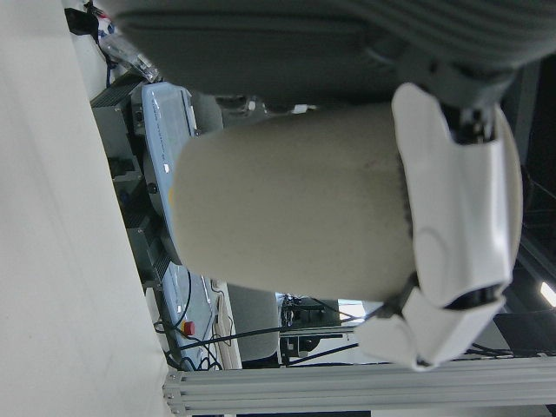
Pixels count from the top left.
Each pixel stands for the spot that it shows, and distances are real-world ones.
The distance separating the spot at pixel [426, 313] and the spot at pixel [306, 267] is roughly 32 millimeters.
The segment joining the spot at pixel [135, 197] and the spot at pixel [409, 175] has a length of 637 millimeters.
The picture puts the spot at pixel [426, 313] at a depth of 92 millimeters.
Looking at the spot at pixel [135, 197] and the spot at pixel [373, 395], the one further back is the spot at pixel [135, 197].
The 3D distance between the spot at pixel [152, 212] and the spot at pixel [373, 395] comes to 433 millimeters.
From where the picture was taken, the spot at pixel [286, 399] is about 589 millimeters away.
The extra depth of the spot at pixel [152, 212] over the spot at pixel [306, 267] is 537 millimeters.
